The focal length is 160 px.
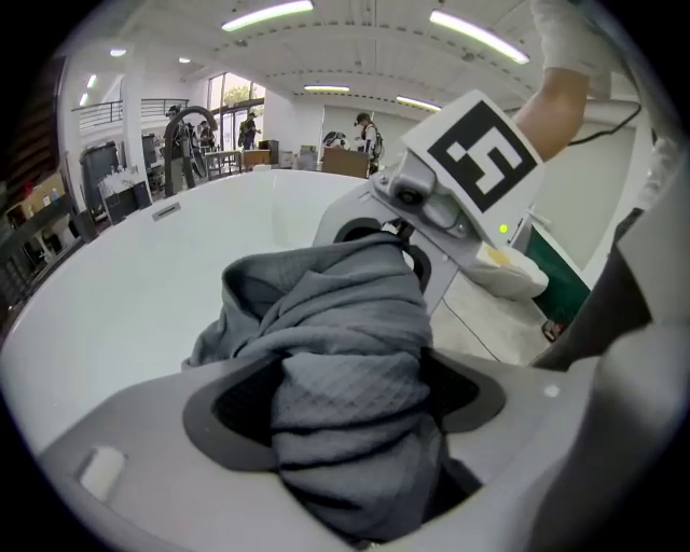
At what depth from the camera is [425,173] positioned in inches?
3.71

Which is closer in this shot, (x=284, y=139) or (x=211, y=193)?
(x=211, y=193)

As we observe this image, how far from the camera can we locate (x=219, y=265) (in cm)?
58.7

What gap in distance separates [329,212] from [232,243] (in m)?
0.744

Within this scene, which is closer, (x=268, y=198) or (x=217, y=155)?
(x=268, y=198)

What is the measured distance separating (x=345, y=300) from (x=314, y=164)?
6165mm

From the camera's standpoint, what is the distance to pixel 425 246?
12.5 cm

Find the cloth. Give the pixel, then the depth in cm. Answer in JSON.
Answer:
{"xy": [345, 345], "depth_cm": 9.4}

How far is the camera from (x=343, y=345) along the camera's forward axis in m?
0.094

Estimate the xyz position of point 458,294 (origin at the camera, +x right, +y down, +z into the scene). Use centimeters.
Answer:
(79.0, 14.7, 103.3)

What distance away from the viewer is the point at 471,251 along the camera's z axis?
11.8cm

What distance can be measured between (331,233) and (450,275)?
0.107 m

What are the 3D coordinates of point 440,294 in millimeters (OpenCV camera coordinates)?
(79, 18, 129)

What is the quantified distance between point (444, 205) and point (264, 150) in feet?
16.585

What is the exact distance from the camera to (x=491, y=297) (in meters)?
1.039

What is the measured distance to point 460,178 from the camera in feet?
0.296

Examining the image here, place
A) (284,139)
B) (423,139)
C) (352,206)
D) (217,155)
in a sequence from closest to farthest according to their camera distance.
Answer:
(423,139)
(352,206)
(217,155)
(284,139)

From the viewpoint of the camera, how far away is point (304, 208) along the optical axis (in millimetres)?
913
